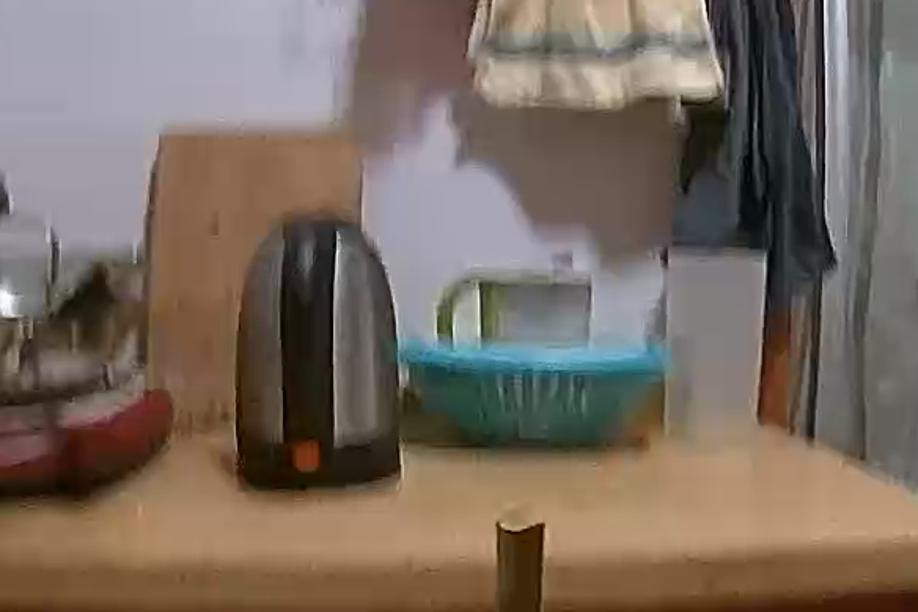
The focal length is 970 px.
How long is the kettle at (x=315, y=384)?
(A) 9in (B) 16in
A
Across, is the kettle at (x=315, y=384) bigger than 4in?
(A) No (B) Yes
B
